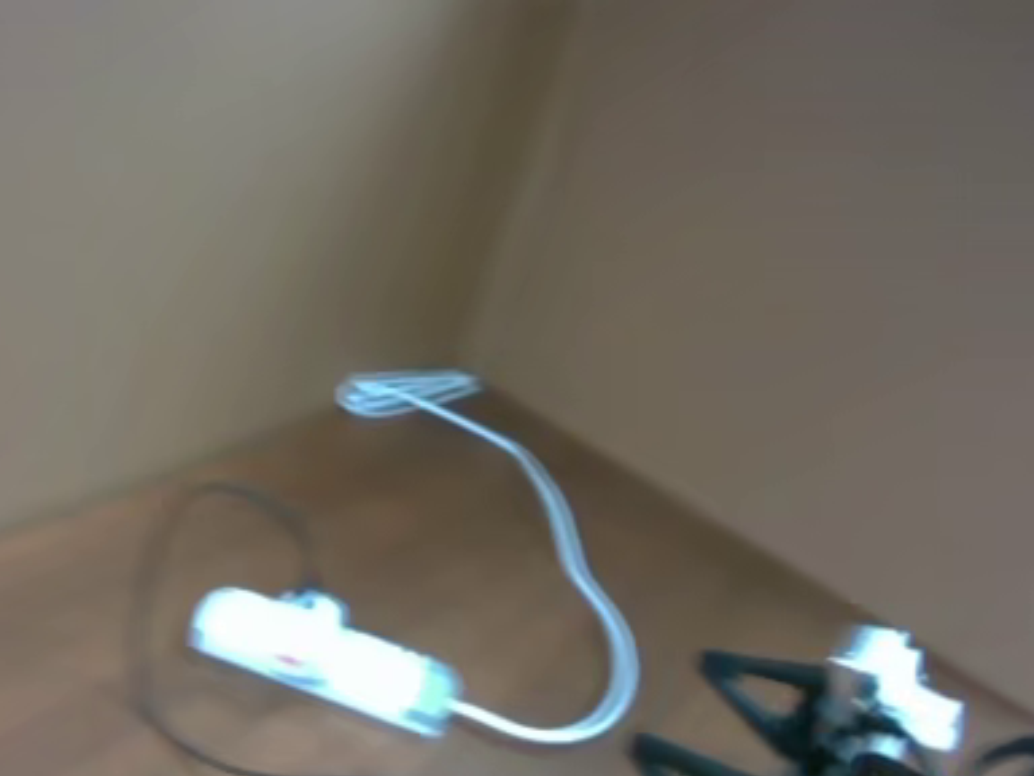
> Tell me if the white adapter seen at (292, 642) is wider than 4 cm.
Yes.
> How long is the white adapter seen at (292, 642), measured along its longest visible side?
Roughly 21.3 cm.
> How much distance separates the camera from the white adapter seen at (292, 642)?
Roughly 64.9 cm.
